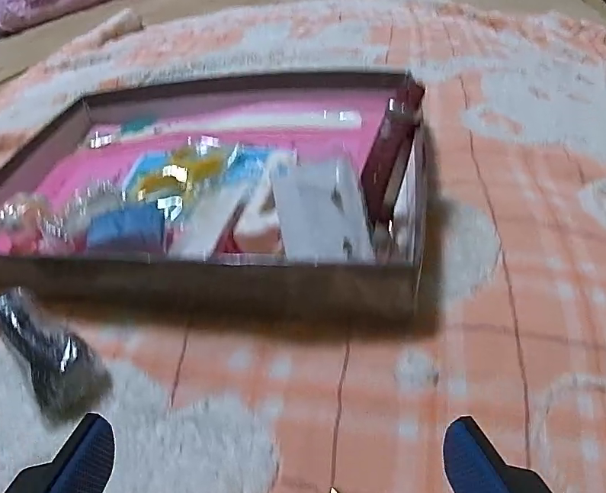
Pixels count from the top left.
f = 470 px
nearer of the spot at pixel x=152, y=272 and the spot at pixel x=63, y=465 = The spot at pixel x=63, y=465
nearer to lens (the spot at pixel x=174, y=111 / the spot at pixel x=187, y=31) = The spot at pixel x=174, y=111
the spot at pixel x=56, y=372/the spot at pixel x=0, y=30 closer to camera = The spot at pixel x=56, y=372
